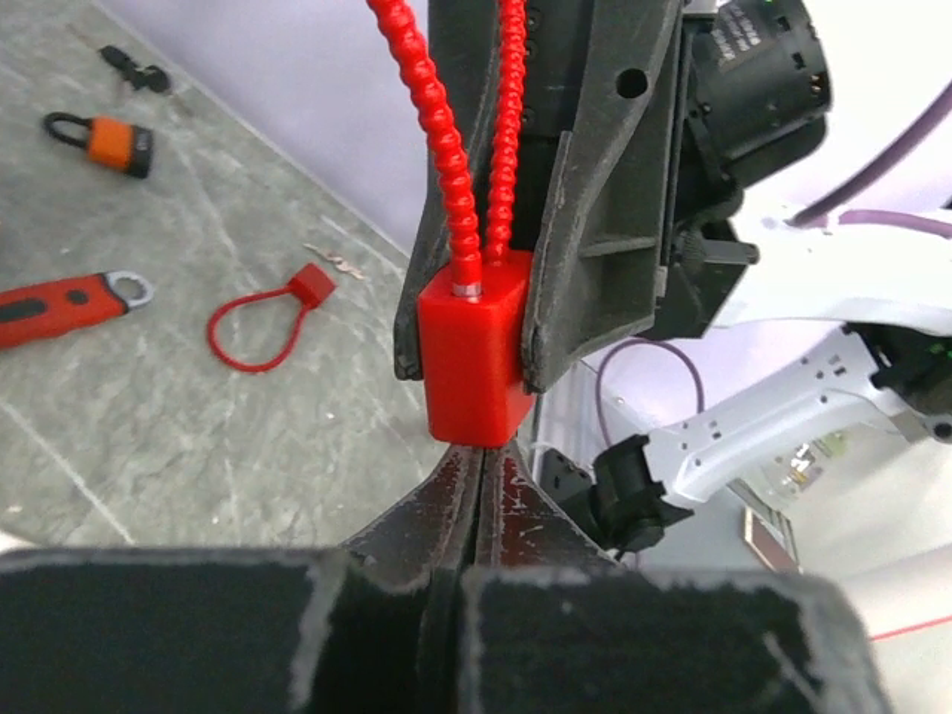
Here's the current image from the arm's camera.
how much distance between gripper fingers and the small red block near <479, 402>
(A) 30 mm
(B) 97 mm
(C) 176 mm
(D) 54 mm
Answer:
(A)
